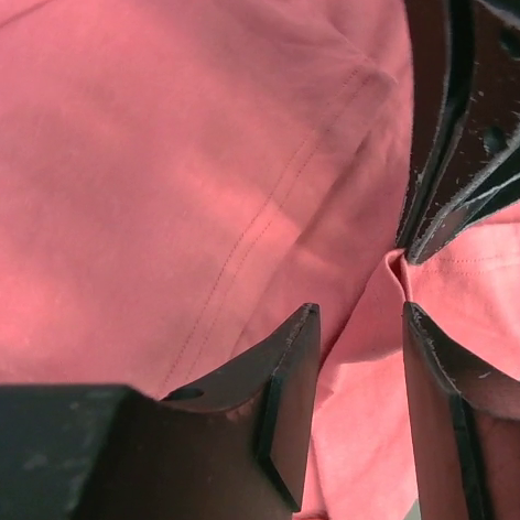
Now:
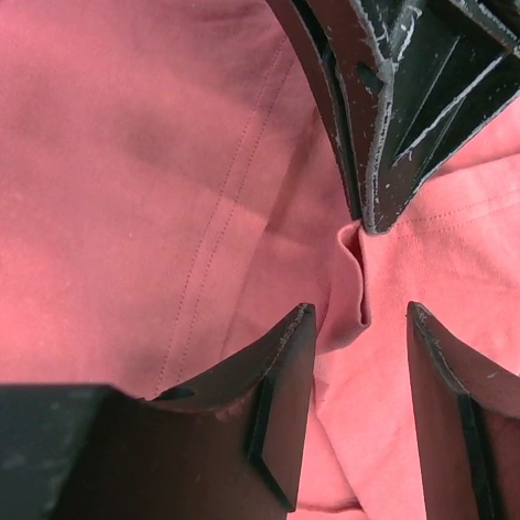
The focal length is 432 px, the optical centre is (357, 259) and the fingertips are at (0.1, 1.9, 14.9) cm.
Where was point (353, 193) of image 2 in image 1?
[410, 224]
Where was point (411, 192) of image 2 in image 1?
[453, 235]
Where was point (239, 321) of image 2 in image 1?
[254, 324]
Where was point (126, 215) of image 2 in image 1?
[176, 203]
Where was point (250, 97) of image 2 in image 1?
[312, 117]
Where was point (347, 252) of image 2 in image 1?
[393, 276]
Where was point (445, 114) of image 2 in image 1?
[516, 178]
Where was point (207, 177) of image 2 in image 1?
[260, 179]
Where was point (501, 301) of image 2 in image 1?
[492, 345]
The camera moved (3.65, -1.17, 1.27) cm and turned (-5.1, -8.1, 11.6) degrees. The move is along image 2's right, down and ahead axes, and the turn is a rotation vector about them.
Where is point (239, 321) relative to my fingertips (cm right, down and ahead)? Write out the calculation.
Match in image 1: (254, 324)
Lens distortion: small
Corrected for the turn = (254, 324) rotated by (5.1, 8.1, -11.6) degrees = (328, 297)
Parallax in x = 328 - 239 = 89 px
Pixels from centre = 328 - 357 = -29 px
Depth = (focal length · move right - pixels from centre · move ahead) / parallax = (432 · 3.65 - (-29) · 1.27) / 89 = (1576.8 - (-36.83)) / 89 = 1613.63 / 89 = 18.1 cm
Right of the camera = (x - centre x) · depth / focal length = (239 - 357) · 18.1 / 432 = -4.9 cm
Down from the camera = (y - centre y) · depth / focal length = (321 - 259) · 18.1 / 432 = 2.6 cm
Offset = (right, down, depth) - fingertips = (-4.9, 2.6, 18.1) - (0.1, 1.9, 14.9) = (-5.0, 0.7, 3.2) cm
If I closed now, would that point be between the fingertips? no
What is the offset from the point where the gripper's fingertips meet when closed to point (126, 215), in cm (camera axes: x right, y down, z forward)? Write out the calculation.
Match in image 1: (176, 203)
Lens distortion: small
Corrected for the turn = (176, 203) rotated by (5.1, 8.1, -11.6) degrees = (231, 198)
Parallax in x = 231 - 126 = 105 px
Pixels from centre = 231 - 357 = -126 px
Depth = (focal length · move right - pixels from centre · move ahead) / parallax = (432 · 3.65 - (-126) · 1.27) / 105 = (1576.8 - (-160.02)) / 105 = 1736.82 / 105 = 16.5 cm
Right of the camera = (x - centre x) · depth / focal length = (126 - 357) · 16.5 / 432 = -8.8 cm
Down from the camera = (y - centre y) · depth / focal length = (215 - 259) · 16.5 / 432 = -1.7 cm
Offset = (right, down, depth) - fingertips = (-8.8, -1.7, 16.5) - (0.1, 1.9, 14.9) = (-8.9, -3.6, 1.6) cm
If I closed now, would that point be between the fingertips? no
